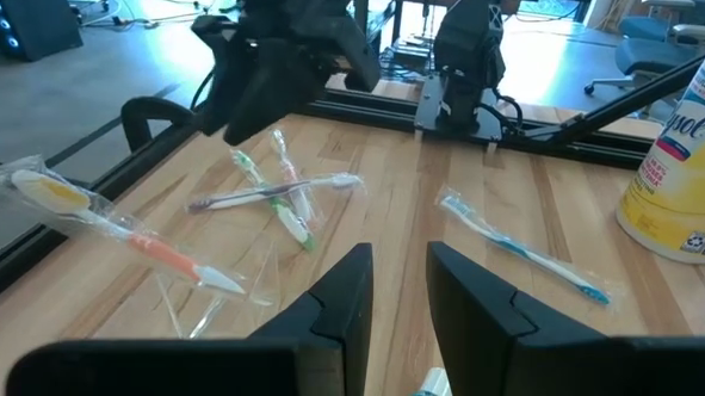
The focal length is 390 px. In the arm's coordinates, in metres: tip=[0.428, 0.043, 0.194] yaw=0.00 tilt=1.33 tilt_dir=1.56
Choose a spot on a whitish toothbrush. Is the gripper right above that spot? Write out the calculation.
Whitish toothbrush: pixel (295, 223)
Where the gripper would land: below the image
Gap right in the image ≈ -0.076 m
Gap up in the image ≈ 0.234 m
Image right, in the arm's axes = (cos(yaw), sin(yaw)) = (cos(0.00), sin(0.00)) = (1.000, 0.000)
Image up, in the arm's axes = (-sin(yaw), cos(yaw)) = (0.000, 1.000)
Move = gap right × image right + gap up × image up = -0.076 × (1.000, 0.000) + 0.234 × (0.000, 1.000) = (-0.076, 0.234) m
Goal = tip + move = (0.428, 0.043) + (-0.076, 0.234) = (0.352, 0.277) m
Distance to move = √((-0.076)² + 0.234²) = 0.246 m
Lined up (within 0.02 m)? 0.246 ≥ 0.02, so no
